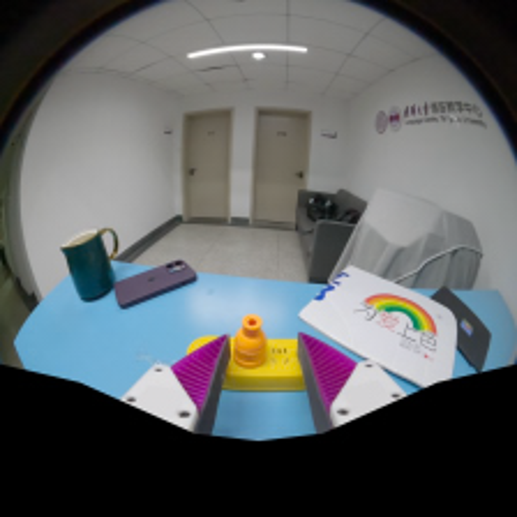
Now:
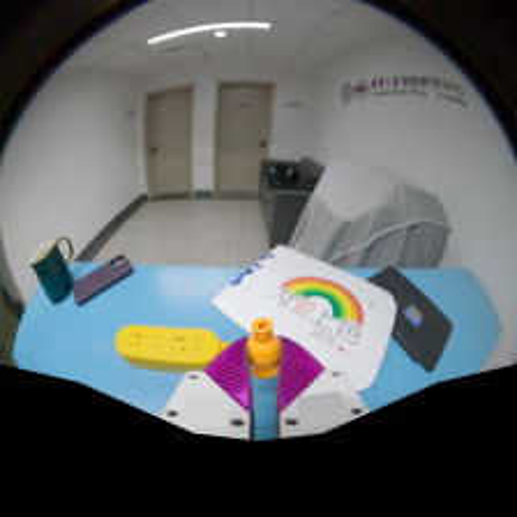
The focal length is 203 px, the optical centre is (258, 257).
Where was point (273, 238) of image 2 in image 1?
[314, 268]
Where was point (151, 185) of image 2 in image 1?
[187, 208]
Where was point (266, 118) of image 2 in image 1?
[303, 148]
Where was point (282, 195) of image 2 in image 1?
[325, 224]
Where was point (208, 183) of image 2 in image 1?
[246, 210]
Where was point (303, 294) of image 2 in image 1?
[385, 309]
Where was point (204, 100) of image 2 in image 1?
[243, 126]
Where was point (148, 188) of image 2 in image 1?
[184, 210]
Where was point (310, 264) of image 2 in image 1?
[383, 283]
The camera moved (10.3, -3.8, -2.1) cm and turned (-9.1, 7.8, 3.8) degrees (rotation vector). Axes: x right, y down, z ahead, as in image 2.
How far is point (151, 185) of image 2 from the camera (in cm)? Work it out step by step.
Same point in image 1: (187, 208)
Lens distortion: too large to triangulate
Depth by eye ≈ 310.6 cm
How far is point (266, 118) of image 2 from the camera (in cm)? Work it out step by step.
Same point in image 1: (303, 148)
Lens distortion: too large to triangulate
Depth by eye ≈ 274.8 cm
